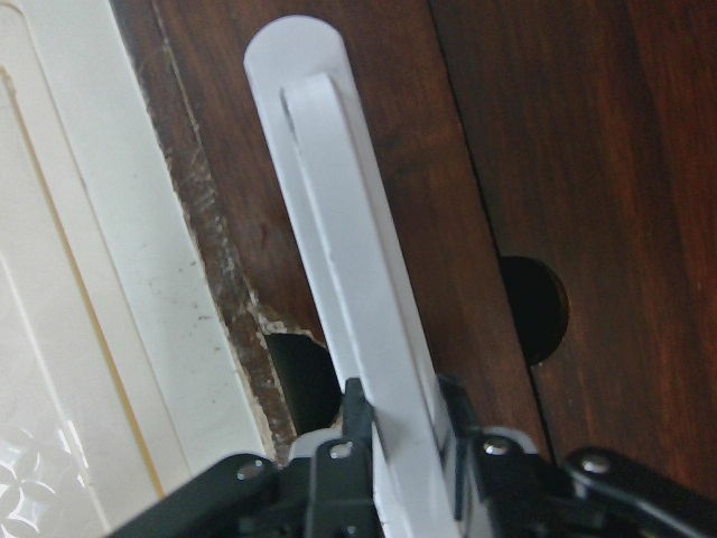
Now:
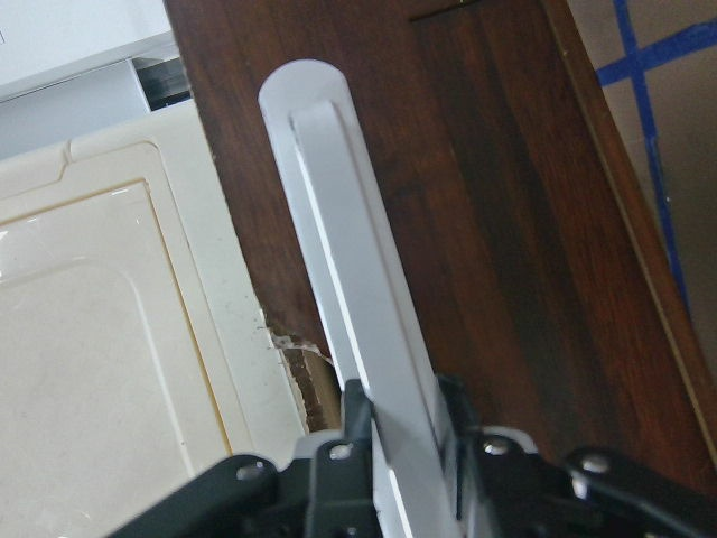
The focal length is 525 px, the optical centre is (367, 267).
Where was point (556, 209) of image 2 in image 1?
[665, 149]
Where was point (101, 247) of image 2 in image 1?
out of view
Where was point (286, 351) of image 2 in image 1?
[243, 358]
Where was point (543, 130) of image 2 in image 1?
[660, 19]
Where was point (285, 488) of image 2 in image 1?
on the gripper
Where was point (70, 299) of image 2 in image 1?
out of view
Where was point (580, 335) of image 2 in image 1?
[678, 340]
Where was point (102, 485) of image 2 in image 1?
out of view
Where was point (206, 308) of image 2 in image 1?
[117, 286]
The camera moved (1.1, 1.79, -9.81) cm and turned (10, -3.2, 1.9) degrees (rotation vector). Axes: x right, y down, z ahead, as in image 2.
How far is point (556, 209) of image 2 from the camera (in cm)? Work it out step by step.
In image 1: (665, 149)
Lens distortion: small
Without the rotation = (665, 149) rotated by (-10, 3.2, -1.9) degrees = (694, 230)
Shift in x = 694 - 556 = 138 px
Pixels from centre = 694 - 367 = 327 px
Depth = (focal length × move right - pixels from centre × move ahead) / shift = (525 × 1.1 - 327 × (-9.81)) / 138 = (577.5 - (-3207.87)) / 138 = 3785.37 / 138 = 27.4 cm
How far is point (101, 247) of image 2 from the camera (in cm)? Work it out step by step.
In image 1: out of view, so can't triangulate
Depth ≈ 27.3 cm
